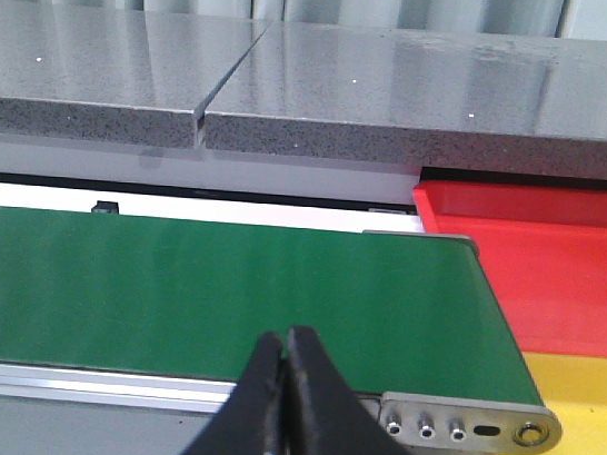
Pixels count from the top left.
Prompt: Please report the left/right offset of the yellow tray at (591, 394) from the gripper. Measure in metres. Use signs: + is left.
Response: -0.187

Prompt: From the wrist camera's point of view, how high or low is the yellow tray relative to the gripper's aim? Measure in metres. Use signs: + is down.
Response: +0.147

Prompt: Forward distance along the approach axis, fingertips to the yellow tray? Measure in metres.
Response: 0.185

